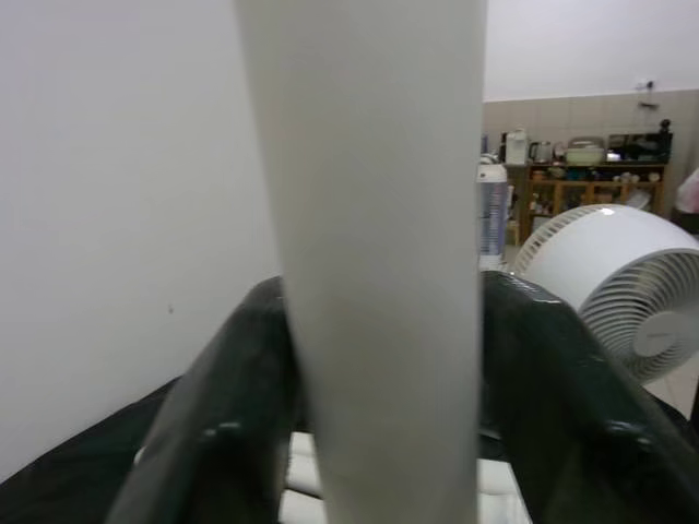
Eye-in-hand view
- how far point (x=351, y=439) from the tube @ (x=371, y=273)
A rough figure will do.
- 0.03 m
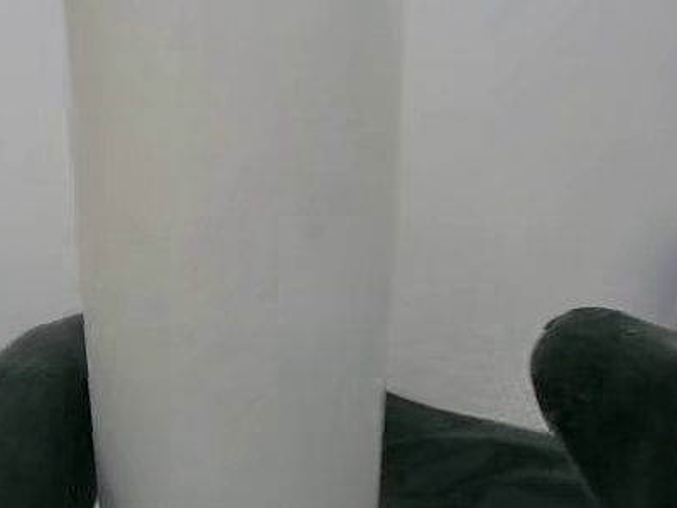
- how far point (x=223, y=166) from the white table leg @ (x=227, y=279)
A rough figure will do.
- 0.01 m
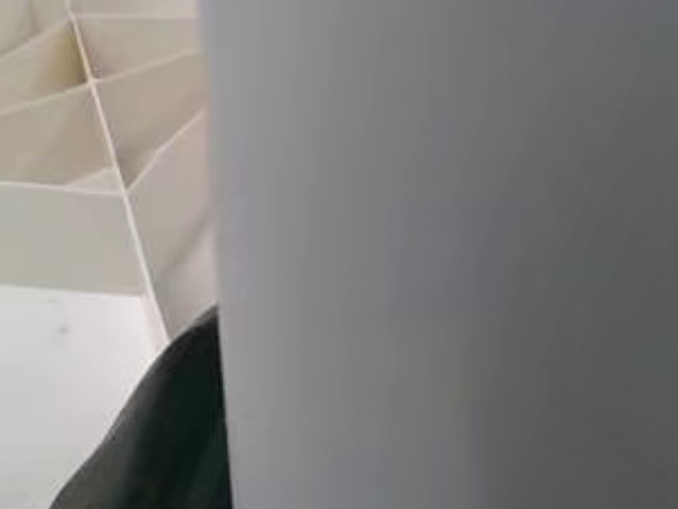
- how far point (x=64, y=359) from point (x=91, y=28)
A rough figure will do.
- 0.17 m
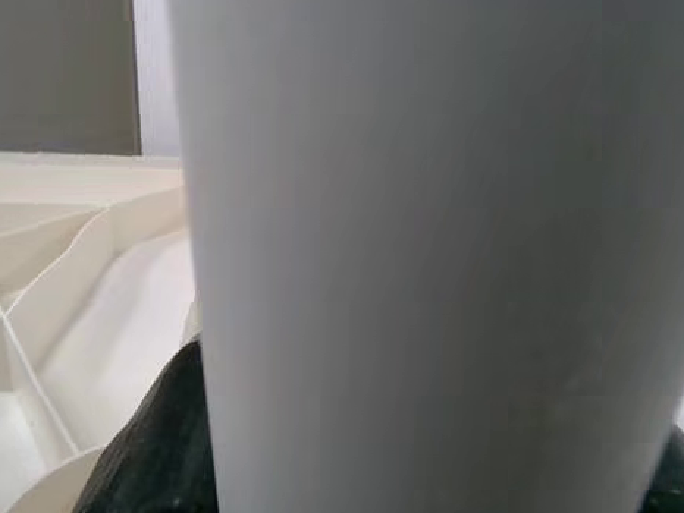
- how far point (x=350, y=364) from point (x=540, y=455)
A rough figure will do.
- 0.02 m
